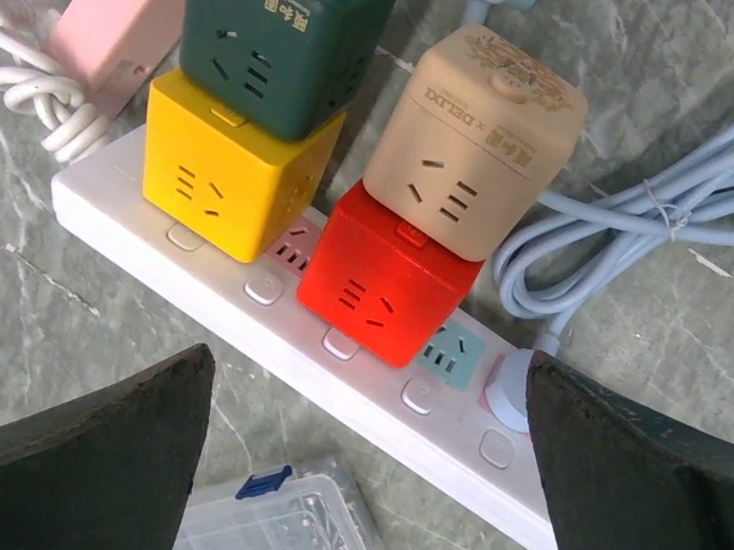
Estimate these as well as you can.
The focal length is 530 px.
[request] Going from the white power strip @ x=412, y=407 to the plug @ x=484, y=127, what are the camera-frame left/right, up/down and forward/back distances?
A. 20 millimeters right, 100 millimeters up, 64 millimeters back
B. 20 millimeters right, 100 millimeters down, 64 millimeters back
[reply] A
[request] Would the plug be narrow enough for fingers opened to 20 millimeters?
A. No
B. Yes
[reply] A
